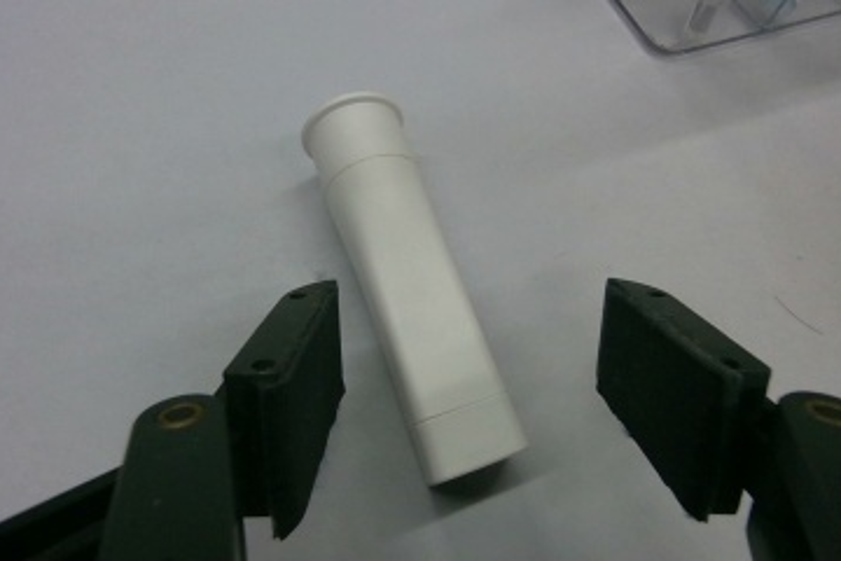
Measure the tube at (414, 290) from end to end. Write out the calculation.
True size ≈ 8.8 cm
Opposite edges: (343, 97), (479, 468)
Size in the image = √((479 - 343)² + (468 - 97)²) = 395 px
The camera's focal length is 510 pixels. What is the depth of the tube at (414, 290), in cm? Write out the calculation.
Depth = focal length × true size / size in the image = 510 × 8.8 / 395 = 11.4 cm
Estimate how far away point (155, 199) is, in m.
0.135
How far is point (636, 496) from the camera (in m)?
0.113
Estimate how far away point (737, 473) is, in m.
0.067
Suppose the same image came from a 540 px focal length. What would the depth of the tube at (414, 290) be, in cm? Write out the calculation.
Depth = focal length × true size / size in the image = 540 × 8.8 / 395 = 12.0 cm
